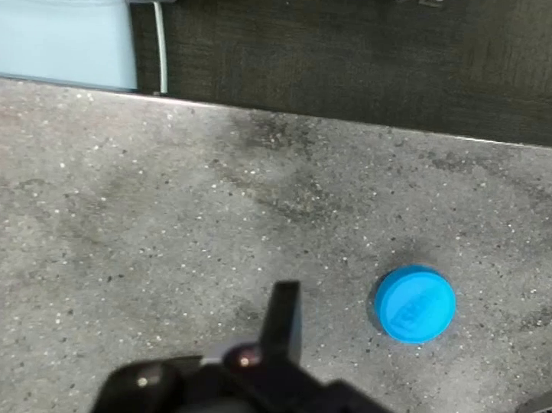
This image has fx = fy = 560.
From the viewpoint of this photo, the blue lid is 52 cm away.
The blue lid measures 8 cm across.
